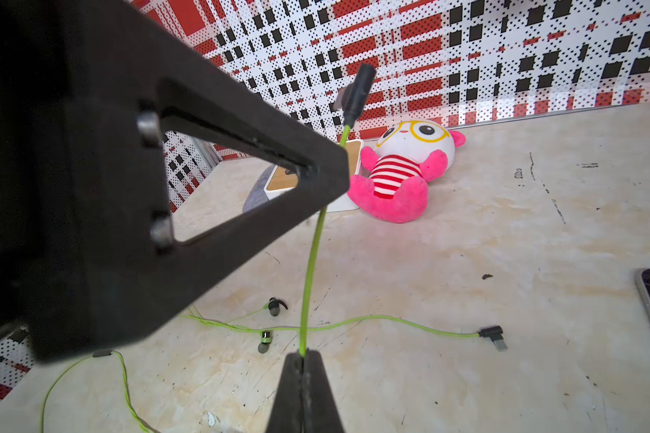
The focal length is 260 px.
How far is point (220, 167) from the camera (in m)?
0.828
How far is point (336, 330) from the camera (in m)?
0.318
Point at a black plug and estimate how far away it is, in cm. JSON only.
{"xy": [495, 331], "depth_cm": 25.6}
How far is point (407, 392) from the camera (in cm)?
24.9
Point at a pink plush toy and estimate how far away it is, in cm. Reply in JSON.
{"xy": [412, 156], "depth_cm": 38.6}
